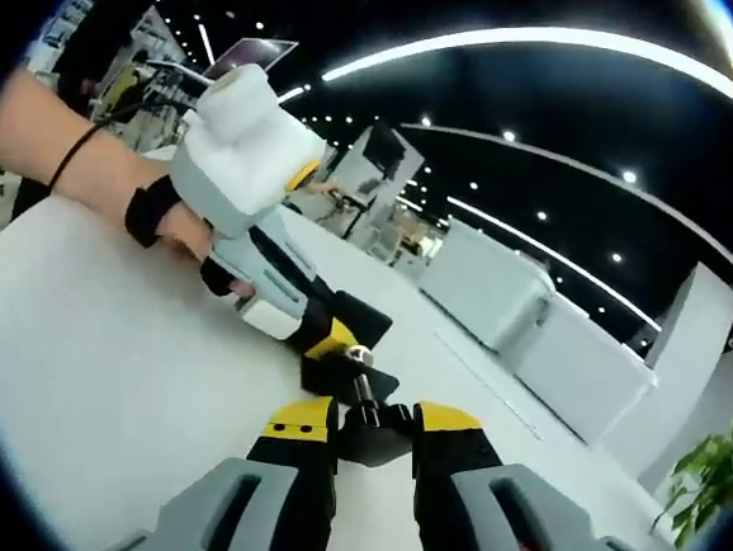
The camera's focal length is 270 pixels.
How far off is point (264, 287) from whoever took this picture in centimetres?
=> About 13.5 centimetres.
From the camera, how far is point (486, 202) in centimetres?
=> About 474.6 centimetres.
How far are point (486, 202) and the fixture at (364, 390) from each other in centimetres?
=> About 538.7 centimetres.
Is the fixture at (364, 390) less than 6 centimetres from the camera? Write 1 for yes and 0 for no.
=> 0
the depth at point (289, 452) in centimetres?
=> About 6.7 centimetres.
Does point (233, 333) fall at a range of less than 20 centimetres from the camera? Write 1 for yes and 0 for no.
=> 1
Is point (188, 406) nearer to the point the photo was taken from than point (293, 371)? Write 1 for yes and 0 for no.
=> 1
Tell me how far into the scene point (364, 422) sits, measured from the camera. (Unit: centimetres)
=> About 10.3 centimetres.
